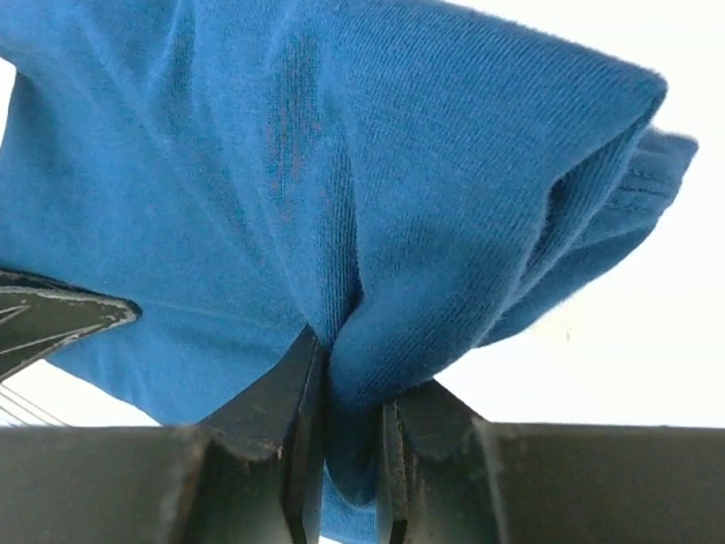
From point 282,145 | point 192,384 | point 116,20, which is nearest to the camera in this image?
point 282,145

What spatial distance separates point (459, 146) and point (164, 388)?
0.536ft

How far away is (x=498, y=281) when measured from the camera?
8.8cm

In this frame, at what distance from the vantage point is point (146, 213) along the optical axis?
159 millimetres

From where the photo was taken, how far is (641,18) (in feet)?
0.65

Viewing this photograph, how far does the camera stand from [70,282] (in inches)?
7.65

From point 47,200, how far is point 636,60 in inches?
8.71

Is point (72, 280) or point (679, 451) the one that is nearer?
point (679, 451)

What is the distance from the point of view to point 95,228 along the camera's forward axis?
0.17m

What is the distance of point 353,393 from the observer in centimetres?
9.8

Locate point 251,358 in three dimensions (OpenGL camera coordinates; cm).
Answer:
(-3.5, -2.7, -16.8)

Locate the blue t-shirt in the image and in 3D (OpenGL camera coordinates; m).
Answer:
(311,149), at (-0.010, 0.025, -0.108)

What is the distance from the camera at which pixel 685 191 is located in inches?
8.35

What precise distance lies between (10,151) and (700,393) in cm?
29.3

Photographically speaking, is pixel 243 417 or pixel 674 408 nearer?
pixel 243 417

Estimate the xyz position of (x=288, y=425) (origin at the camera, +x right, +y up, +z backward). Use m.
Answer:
(-0.011, -0.022, -0.077)

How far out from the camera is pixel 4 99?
44.3 cm
